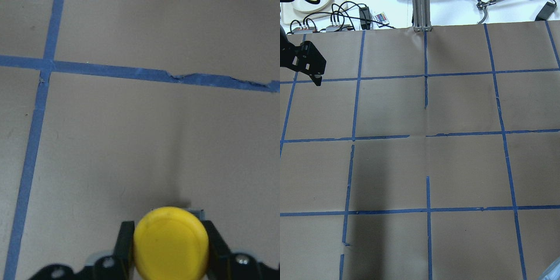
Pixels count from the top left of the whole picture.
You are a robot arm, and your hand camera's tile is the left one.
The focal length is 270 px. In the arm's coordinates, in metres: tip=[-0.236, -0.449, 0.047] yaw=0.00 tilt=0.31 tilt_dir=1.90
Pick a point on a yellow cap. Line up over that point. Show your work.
Yellow cap: at (172, 241)
Where the gripper would land: (166, 237)
Gap right in the picture ≈ 0.004 m
Gap up in the picture ≈ 0.002 m
Picture right, in the arm's axes = (cos(yaw), sin(yaw)) = (cos(0.00), sin(0.00)) = (1.000, 0.000)
Picture up, in the arm's axes = (-sin(yaw), cos(yaw)) = (0.000, 1.000)
Move = gap right × picture right + gap up × picture up = 0.004 × (1.000, 0.000) + 0.002 × (0.000, 1.000) = (0.004, 0.002) m
New position = tip + move = (-0.236, -0.449) + (0.004, 0.002) = (-0.232, -0.447) m
Length of the move = √(0.004² + 0.002²) = 0.004 m
Lined up before moving (within 0.02 m)? 0.004 < 0.02, so yes
